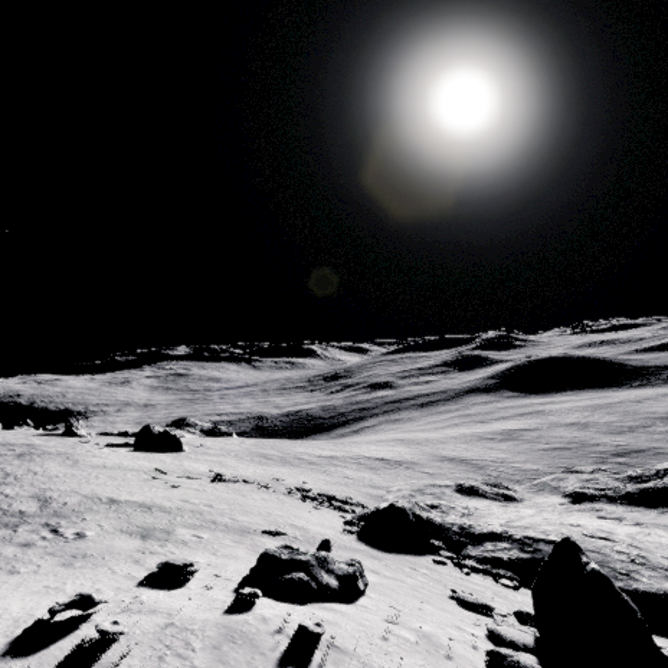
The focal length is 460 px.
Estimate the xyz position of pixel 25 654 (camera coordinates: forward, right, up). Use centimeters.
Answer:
(722, -522, -545)

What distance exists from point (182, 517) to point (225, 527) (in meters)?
2.56

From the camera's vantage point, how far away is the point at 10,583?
11.4 m

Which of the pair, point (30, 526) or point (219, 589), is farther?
point (30, 526)

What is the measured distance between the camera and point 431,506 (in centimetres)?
3210

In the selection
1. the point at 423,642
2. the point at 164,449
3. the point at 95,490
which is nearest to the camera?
the point at 423,642

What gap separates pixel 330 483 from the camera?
40.9 m

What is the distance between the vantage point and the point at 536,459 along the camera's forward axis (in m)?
57.9

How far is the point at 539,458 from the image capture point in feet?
192

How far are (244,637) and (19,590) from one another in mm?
6660

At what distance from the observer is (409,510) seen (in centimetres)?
2415

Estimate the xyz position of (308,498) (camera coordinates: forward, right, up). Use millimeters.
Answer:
(32790, -2009, -11965)

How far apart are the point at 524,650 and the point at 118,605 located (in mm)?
8840

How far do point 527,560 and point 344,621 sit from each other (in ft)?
49.9

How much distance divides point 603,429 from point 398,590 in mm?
70084

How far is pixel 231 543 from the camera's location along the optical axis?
16.9 metres

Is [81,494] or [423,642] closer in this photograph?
[423,642]

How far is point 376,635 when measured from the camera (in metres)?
9.59

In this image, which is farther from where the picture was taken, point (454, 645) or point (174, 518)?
point (174, 518)

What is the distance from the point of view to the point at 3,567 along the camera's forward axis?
13.0m

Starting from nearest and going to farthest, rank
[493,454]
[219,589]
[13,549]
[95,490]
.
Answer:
[219,589]
[13,549]
[95,490]
[493,454]

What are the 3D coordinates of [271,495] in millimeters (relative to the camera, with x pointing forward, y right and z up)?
(31328, -4489, -11340)

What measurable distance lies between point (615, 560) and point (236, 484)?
22.9 metres
